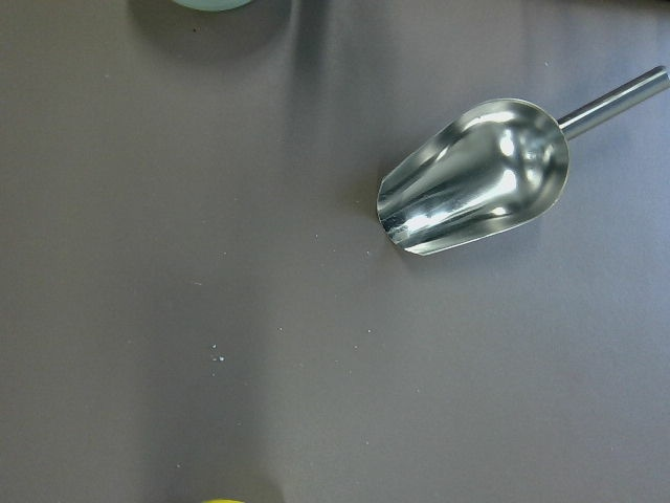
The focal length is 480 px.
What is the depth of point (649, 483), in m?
0.39
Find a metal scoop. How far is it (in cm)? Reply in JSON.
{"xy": [492, 172], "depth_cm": 37.8}
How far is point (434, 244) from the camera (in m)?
0.38
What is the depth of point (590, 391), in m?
0.40
